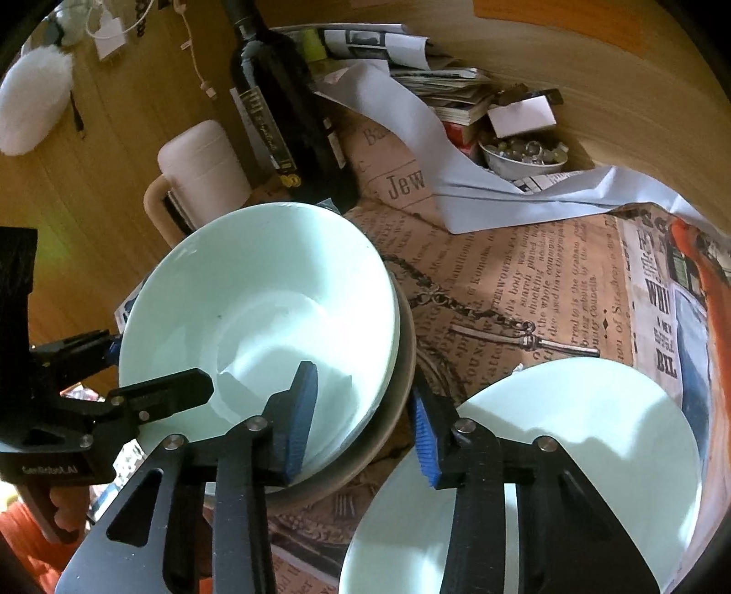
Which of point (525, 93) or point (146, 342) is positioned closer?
point (146, 342)

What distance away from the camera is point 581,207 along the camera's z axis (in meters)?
0.206

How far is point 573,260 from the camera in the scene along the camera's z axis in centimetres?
18.0

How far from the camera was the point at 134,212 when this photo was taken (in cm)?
23.7

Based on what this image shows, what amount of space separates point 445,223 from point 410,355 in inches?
6.22

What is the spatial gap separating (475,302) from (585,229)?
0.498 ft

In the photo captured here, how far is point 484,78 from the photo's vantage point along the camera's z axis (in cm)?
19.7

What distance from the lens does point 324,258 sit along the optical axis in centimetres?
14.7

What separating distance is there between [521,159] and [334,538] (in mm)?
337

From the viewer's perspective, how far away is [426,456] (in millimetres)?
76

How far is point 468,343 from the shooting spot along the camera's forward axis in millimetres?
160

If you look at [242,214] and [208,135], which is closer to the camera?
[242,214]

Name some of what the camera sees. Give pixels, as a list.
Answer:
- pale plate (594, 448)

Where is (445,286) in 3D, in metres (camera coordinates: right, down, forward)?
(0.062, -0.011, 0.191)

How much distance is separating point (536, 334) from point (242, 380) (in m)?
0.181

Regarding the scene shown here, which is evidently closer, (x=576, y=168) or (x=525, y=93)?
(x=525, y=93)

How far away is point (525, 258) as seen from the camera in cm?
19.3

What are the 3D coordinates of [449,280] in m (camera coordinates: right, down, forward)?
(0.067, -0.016, 0.195)
